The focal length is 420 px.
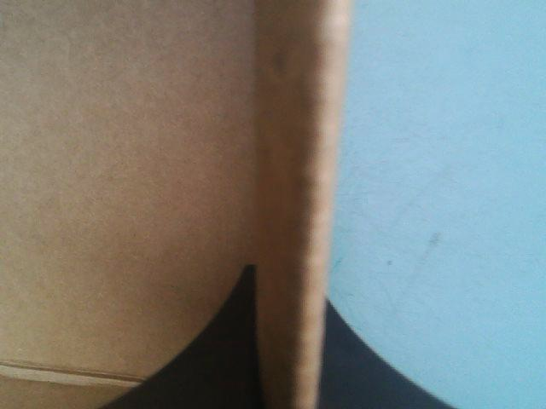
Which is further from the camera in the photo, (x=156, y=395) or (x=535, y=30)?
(x=535, y=30)

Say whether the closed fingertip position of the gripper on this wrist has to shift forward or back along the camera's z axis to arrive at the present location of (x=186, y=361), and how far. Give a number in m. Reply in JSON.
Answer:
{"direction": "back", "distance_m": 0.048}

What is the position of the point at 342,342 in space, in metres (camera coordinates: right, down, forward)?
(0.014, 0.030, 0.081)

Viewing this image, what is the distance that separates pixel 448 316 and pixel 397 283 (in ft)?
0.14

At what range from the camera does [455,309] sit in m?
0.31

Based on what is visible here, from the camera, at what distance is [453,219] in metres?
0.32

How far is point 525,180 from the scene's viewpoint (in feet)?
1.04

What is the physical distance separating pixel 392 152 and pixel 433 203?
49 millimetres

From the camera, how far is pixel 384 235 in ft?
1.05

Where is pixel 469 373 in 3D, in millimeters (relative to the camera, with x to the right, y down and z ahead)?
(144, 138, 310)

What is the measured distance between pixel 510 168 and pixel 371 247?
0.12m

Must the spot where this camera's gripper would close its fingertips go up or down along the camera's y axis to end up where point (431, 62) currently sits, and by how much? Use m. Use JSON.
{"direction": "up", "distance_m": 0.126}

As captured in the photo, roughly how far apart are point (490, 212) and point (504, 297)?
63mm

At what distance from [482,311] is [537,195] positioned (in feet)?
0.31

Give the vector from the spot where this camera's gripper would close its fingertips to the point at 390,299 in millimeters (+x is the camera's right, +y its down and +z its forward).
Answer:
(87, 53, 193)

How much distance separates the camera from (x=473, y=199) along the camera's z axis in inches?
12.55

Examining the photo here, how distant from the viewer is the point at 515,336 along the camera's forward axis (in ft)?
1.02

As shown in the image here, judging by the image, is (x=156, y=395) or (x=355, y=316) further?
(x=355, y=316)

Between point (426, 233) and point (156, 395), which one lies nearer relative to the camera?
point (156, 395)

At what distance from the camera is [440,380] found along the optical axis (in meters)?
0.31

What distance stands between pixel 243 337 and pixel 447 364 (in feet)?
0.93

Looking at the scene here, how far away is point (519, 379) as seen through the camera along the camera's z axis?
309 millimetres

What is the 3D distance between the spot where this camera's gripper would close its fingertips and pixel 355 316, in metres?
0.21

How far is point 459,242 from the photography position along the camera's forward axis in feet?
1.04

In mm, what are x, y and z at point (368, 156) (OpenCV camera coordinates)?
(74, -22, 323)
